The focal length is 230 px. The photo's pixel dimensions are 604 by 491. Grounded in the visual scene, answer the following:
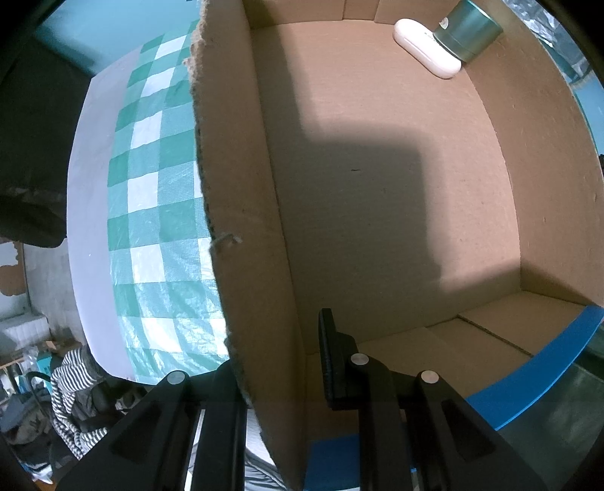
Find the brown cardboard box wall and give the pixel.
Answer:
(242, 212)

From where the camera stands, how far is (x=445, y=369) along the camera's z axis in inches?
3.83

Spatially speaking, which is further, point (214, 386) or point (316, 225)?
point (316, 225)

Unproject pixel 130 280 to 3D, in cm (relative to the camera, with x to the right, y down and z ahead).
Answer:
(-14.9, 2.3, 16.2)

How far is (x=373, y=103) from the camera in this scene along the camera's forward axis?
14.2cm

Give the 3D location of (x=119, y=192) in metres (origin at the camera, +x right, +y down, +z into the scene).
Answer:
(-0.164, -0.056, 0.158)

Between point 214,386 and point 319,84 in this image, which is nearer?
point 214,386

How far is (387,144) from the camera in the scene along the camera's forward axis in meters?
0.144

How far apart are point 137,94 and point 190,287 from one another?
0.211 metres

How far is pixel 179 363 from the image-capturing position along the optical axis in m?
0.163

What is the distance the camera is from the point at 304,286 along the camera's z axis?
5.98 inches

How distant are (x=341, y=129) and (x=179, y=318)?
18.8 centimetres

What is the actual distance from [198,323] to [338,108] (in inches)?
7.61

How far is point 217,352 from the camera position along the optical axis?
0.532 feet

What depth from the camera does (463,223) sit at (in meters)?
0.147

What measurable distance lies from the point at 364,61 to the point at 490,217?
170 mm

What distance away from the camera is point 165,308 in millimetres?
162
